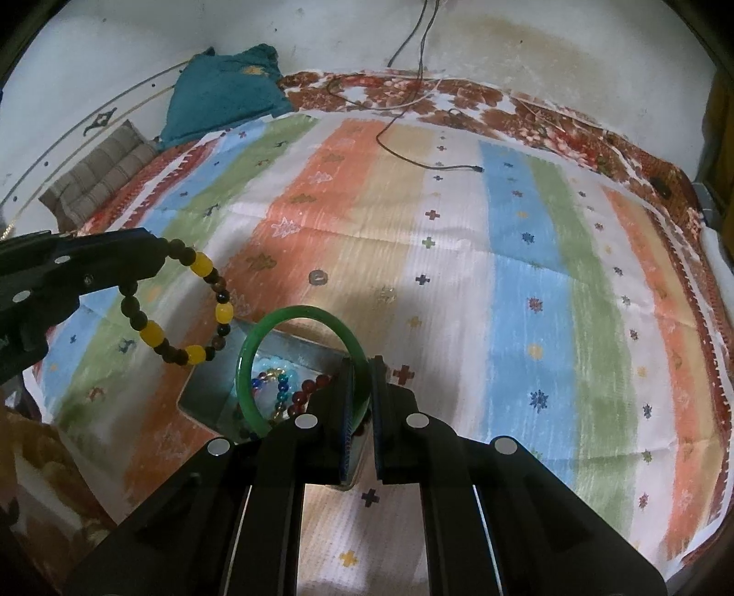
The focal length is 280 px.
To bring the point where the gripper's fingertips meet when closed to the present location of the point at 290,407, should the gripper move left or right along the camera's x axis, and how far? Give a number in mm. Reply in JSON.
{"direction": "left", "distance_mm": 65}

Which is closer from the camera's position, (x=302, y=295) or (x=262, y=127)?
(x=302, y=295)

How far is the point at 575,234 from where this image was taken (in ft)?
1.183

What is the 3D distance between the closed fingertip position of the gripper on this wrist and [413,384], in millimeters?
127

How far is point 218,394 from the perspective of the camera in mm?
205

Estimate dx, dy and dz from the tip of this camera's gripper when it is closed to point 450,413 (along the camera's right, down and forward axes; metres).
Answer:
(0.072, 0.061, 0.093)

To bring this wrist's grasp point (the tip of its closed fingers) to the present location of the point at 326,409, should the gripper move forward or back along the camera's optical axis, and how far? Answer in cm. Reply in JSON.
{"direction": "back", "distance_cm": 4.3}

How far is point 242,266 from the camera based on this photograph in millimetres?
319

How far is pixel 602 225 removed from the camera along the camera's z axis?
0.385m

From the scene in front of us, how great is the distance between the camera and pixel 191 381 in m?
0.178

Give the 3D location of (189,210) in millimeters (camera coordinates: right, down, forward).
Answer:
(-303, -153, 398)

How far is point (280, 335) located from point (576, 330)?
32.2 centimetres

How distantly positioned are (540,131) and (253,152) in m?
0.752

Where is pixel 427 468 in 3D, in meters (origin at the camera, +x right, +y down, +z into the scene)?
(0.015, 0.042, 0.061)

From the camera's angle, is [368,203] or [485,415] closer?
[485,415]

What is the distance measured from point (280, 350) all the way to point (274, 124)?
594mm

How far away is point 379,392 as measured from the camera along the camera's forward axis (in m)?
0.094

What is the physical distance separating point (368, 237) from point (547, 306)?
238 mm

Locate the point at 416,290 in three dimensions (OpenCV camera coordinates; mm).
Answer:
(54, -10, 302)

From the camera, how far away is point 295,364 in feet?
0.806

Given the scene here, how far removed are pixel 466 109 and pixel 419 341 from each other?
0.708 m

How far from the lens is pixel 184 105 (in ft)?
1.921

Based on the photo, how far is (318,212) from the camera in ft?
1.234

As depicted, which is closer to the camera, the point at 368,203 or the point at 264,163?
the point at 368,203

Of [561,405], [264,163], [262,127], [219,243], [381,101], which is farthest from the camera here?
[381,101]

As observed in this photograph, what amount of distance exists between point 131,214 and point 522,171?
2.642 ft

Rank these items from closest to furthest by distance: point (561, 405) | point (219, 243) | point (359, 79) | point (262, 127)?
point (561, 405) → point (219, 243) → point (262, 127) → point (359, 79)
